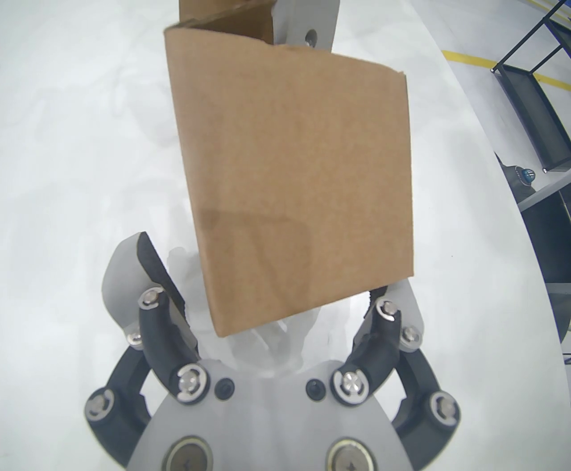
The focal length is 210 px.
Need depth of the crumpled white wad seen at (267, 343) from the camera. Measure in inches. 5 in
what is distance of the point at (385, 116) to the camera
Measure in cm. 8 cm
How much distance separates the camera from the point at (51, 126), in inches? 6 in
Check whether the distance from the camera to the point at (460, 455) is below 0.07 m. No
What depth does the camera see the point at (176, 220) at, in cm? 15 cm
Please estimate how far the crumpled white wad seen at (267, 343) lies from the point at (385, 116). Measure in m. 0.14 m
